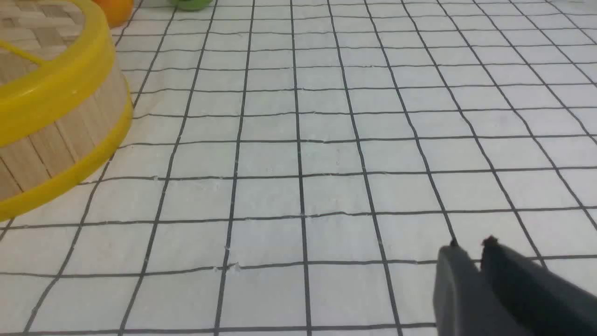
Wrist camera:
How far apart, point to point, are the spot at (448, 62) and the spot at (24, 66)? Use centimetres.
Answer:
About 36.4 cm.
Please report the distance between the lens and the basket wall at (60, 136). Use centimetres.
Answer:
I'd estimate 27.6 cm.
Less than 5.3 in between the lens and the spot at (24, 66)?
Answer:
No.
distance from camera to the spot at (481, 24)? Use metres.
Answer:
It's 0.497 m away.
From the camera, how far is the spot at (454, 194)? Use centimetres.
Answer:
Somewhere near 29.7 cm.
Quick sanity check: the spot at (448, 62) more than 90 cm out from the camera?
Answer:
No.
